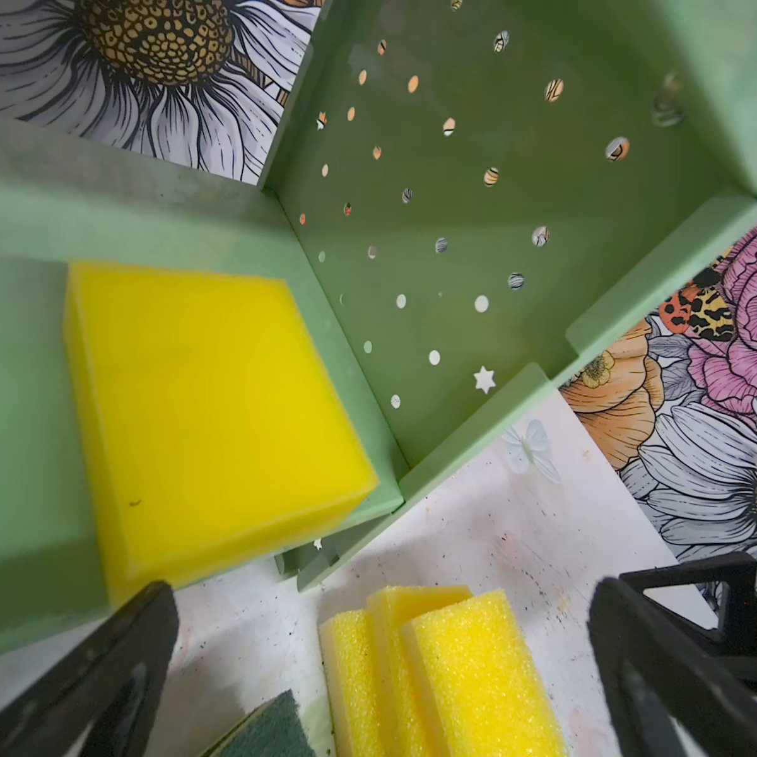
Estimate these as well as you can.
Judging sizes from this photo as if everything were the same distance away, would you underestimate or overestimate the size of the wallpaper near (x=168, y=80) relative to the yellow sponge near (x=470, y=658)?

Underestimate

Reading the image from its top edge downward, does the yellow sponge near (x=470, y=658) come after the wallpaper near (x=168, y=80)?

Yes

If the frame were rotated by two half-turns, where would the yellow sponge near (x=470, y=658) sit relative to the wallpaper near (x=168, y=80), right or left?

Right

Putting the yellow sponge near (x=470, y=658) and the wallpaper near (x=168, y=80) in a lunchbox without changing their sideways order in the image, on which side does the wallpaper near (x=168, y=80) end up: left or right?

Left

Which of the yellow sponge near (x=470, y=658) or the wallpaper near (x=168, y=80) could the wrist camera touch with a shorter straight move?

The yellow sponge

